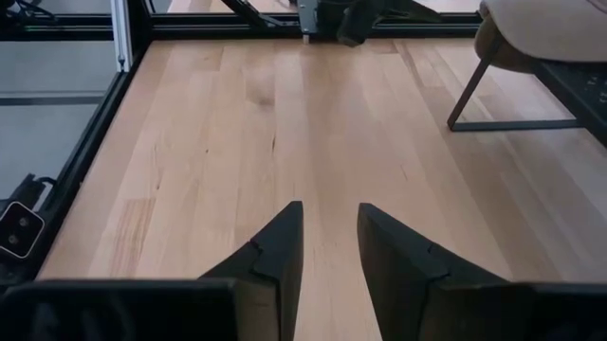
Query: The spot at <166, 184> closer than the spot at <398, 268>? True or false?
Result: False.
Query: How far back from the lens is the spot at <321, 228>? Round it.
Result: The depth is 33 cm.
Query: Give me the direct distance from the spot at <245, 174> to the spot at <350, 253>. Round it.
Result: I get 16 cm.
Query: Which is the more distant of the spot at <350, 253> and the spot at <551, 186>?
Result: Probably the spot at <551, 186>.
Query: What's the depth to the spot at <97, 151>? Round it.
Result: That's 41 cm.
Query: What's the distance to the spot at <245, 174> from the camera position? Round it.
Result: About 38 cm.
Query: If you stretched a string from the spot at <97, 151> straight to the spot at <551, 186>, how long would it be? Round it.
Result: ~59 cm
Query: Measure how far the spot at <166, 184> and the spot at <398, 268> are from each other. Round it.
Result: It's about 35 cm.
